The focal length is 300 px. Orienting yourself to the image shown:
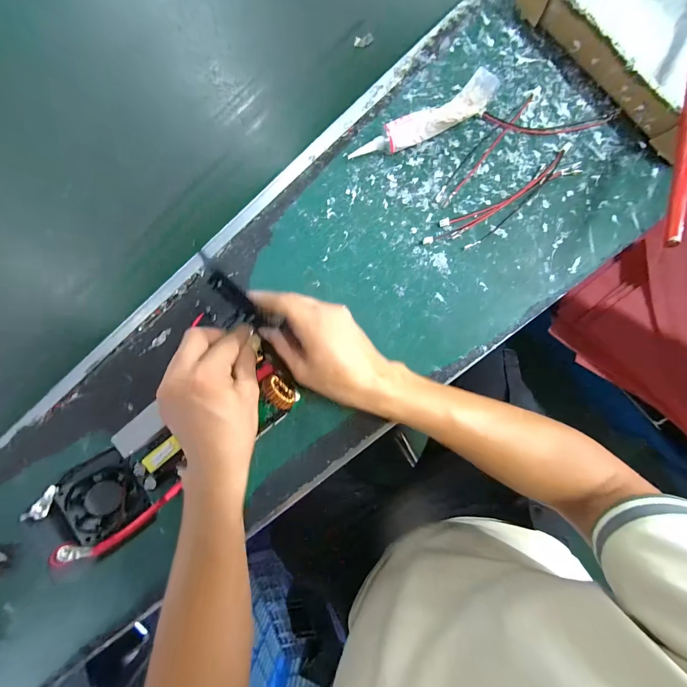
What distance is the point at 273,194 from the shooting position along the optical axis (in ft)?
1.09

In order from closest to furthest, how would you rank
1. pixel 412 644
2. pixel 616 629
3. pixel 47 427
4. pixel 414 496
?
pixel 616 629 → pixel 412 644 → pixel 47 427 → pixel 414 496

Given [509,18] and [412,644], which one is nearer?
[412,644]

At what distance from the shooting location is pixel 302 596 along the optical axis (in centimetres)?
101.0

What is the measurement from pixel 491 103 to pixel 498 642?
1.529 feet

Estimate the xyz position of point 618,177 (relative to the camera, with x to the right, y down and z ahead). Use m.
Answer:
(0.265, -0.160, 0.291)

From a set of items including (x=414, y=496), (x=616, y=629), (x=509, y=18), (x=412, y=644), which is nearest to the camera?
(x=616, y=629)

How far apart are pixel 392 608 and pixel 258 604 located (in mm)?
1131

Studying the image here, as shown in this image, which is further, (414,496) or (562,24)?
(414,496)

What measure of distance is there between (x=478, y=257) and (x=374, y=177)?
0.446 feet

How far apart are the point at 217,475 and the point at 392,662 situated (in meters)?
0.22

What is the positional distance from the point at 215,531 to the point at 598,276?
960 mm

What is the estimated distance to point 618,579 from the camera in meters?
0.21

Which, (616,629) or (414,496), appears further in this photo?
(414,496)

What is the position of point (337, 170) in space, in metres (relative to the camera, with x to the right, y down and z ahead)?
(-0.006, -0.182, 0.318)

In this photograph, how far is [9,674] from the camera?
20.08 inches

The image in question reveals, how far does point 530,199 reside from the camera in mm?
298

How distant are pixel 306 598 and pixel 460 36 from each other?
1.38 m

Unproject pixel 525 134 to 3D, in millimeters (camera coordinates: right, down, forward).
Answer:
(179, -206, 297)

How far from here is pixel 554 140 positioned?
295 mm

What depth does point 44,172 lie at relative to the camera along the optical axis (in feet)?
2.67

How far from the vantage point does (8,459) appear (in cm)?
39.9

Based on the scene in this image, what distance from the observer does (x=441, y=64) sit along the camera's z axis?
0.30 metres
